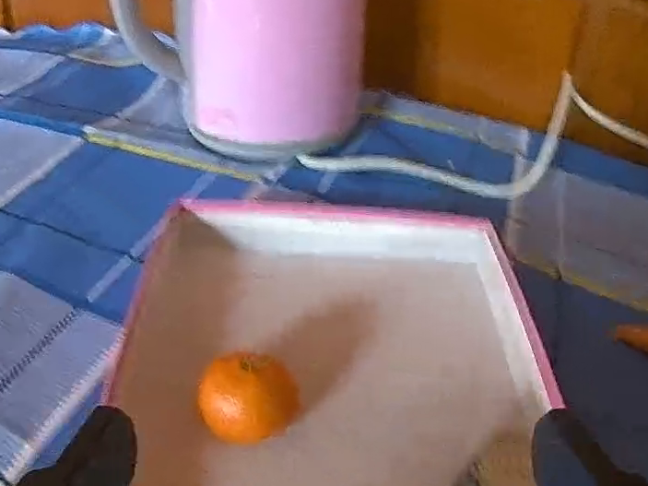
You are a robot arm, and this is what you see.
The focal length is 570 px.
Operator: What width must the gripper clear to close on the orange at x=246, y=392?
A: 2.3 centimeters
B: 4.1 centimeters
Robot: B
Operator: Give the depth of the orange at x=246, y=392 relative to the camera.
A: 38.5 centimeters
B: 21.2 centimeters
C: 11.6 centimeters
Robot: B
